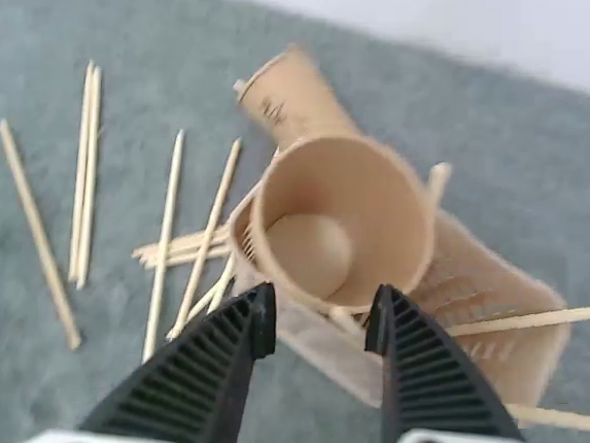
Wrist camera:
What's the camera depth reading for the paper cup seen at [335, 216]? Roughly 0.261 metres.
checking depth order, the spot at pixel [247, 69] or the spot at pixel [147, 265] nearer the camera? The spot at pixel [147, 265].
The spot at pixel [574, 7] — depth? Roughly 0.433 metres.
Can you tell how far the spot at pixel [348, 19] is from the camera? Roughly 0.481 metres.
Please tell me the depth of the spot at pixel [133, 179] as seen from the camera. Roughly 0.384 metres.
